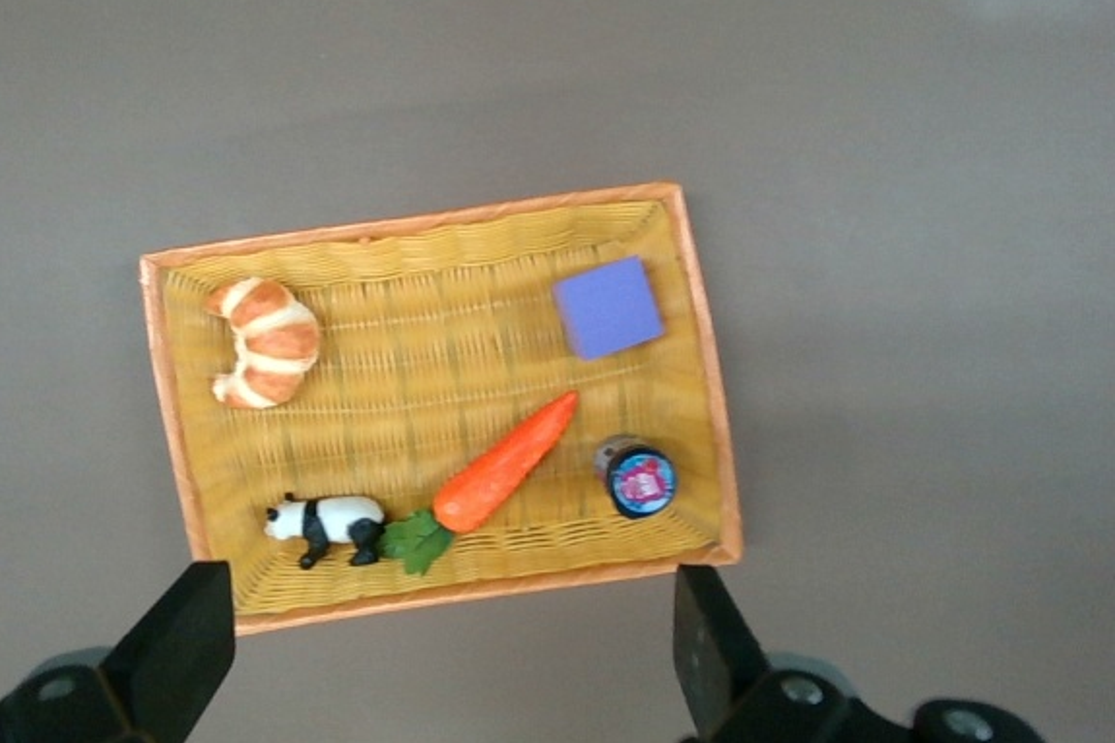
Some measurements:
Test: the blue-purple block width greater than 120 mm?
No

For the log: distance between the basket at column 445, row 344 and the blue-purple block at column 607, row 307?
It comes to 138 mm.

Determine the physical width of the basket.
Probably around 277 mm.

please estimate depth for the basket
602 mm or so.

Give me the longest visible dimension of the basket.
About 402 mm, I think.

